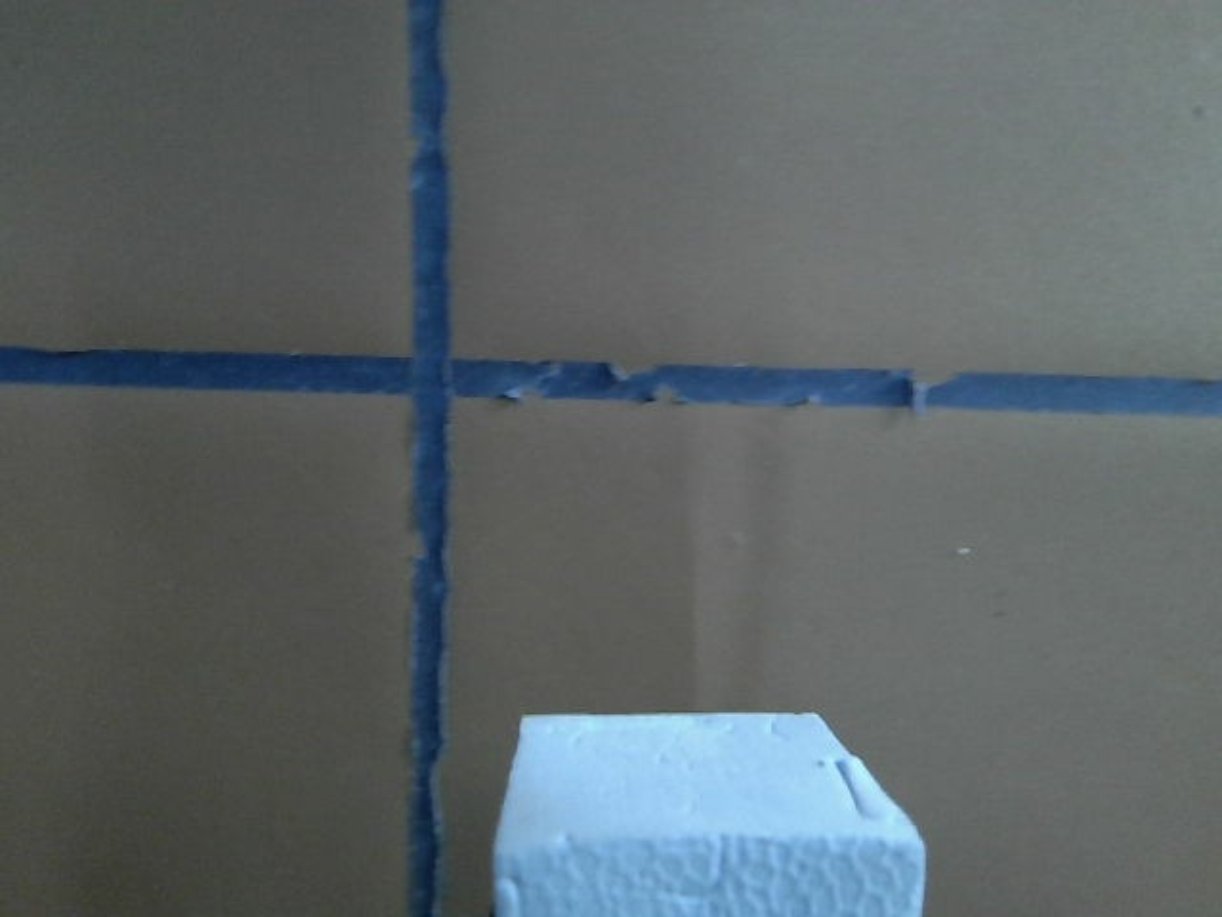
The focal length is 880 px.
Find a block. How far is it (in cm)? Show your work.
Location: (669, 812)
Opposite edges: (501, 815), (904, 815)
Size in pixels = 904 - 501 = 403 px
Real size ≈ 6.3 cm
Depth = focal length * real size / size in pixels = 880 * 6.3 / 403 = 13.8 cm
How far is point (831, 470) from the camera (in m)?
0.232
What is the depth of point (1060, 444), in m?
0.233
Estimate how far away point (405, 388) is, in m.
0.231
